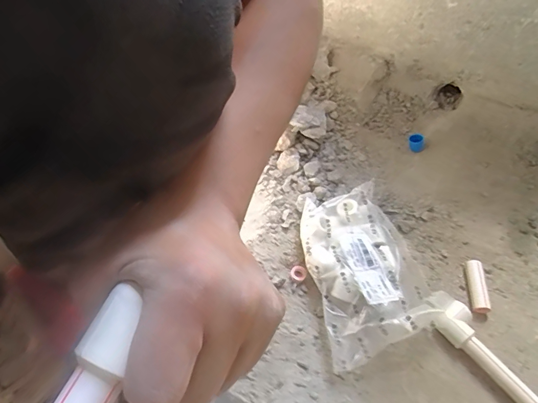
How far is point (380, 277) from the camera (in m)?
0.478
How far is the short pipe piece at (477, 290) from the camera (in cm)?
52.0
